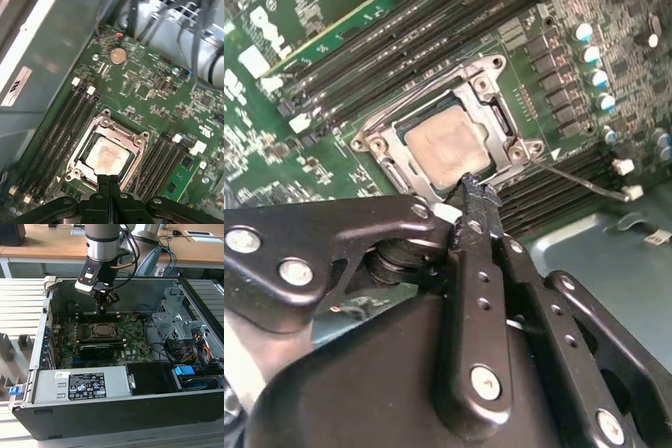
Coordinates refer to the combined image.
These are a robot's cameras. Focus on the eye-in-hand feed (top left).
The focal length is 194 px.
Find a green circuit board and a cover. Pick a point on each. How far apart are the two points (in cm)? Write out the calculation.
Green circuit board: pixel (145, 87), depth ≈ 24.0 cm
Cover: pixel (122, 130), depth ≈ 23.4 cm
Gap across the image ≈ 6.0 cm
Depth gap = 24.0 - 23.4 = 0.6 cm
Distance = √(gap across the image² + depth gap²) = √(6.0² + 0.6²) = 6.0 cm
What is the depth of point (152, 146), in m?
0.24
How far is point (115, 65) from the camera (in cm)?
24.1
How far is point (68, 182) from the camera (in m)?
0.24
